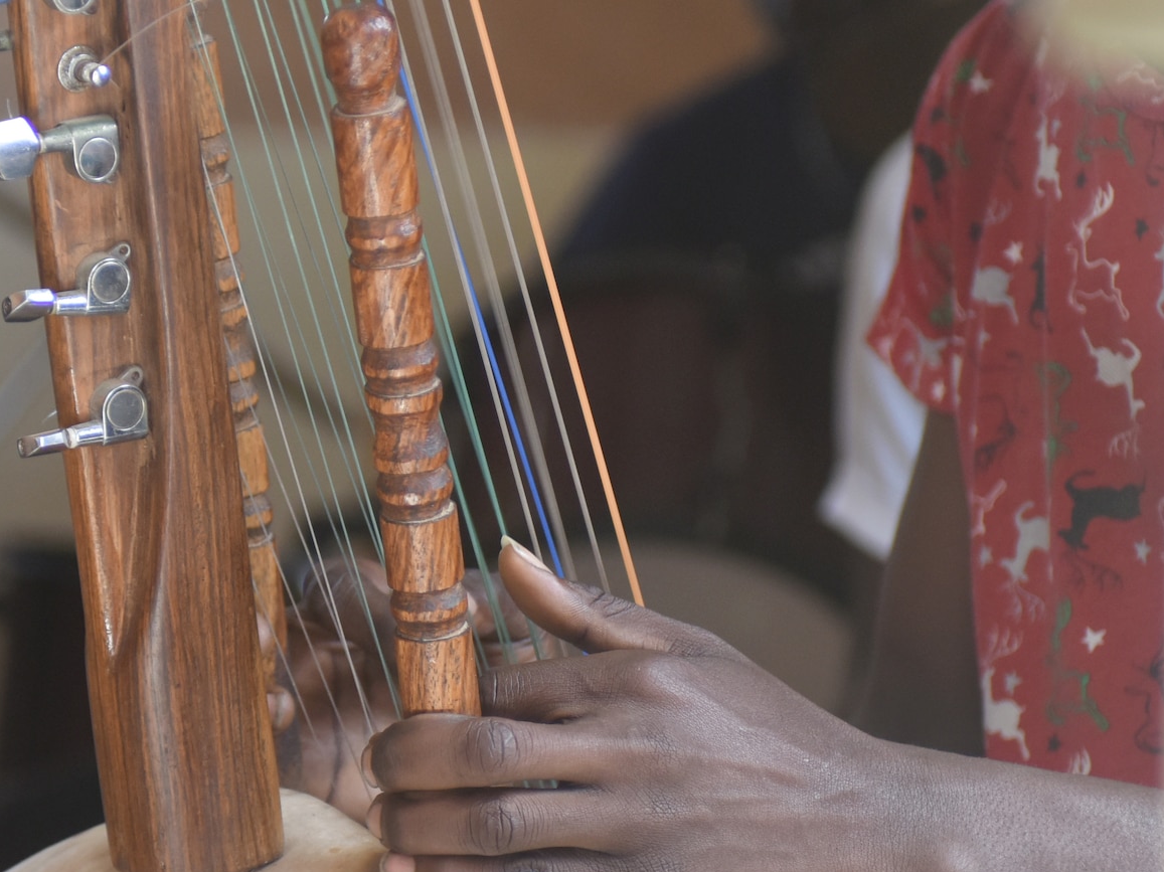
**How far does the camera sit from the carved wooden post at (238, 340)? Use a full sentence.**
In this image, the depth of the carved wooden post at (238, 340) is roughly 77.2 cm.

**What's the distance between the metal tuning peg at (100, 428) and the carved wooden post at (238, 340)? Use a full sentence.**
Between the metal tuning peg at (100, 428) and the carved wooden post at (238, 340), the distance is 7.3 cm.

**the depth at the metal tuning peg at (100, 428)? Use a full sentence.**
The metal tuning peg at (100, 428) sits 71.3 cm from the camera.

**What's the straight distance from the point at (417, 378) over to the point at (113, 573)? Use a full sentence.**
In the real scene, the point at (417, 378) and the point at (113, 573) are separated by 10.4 cm, point to point.

